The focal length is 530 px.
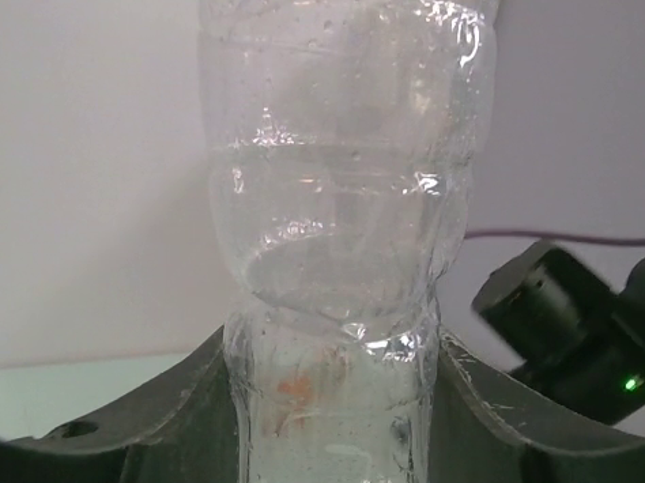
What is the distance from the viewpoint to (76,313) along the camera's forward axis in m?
0.711

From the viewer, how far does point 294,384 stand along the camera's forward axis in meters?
0.114

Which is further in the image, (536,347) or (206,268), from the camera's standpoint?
(206,268)

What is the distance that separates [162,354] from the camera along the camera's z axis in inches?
31.43

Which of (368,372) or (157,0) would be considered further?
(157,0)

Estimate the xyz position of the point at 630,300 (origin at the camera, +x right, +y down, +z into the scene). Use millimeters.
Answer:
(187, 36, 313)

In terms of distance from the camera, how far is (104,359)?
29.27 inches

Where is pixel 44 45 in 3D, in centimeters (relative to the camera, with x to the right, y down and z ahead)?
(-31.1, -21.8, 61.2)

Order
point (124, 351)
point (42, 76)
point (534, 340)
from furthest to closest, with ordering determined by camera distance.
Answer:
point (124, 351), point (42, 76), point (534, 340)

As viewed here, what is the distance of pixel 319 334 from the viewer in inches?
4.51

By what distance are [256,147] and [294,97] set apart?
0.014 m

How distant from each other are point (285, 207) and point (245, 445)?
5.3 cm

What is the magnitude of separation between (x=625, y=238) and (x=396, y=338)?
2.668 feet

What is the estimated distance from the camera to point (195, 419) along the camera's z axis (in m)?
0.083

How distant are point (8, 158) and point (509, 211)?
2.532 feet

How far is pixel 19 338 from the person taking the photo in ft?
2.221

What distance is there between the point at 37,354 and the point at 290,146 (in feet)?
2.304

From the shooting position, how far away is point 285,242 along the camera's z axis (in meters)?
0.117

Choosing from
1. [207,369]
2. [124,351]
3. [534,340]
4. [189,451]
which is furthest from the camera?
[124,351]

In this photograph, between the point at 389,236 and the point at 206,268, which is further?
the point at 206,268

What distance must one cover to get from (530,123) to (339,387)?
0.926 m

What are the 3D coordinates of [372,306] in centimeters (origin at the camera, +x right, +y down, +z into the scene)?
(1.1, 1.4, 11.6)

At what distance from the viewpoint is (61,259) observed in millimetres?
683
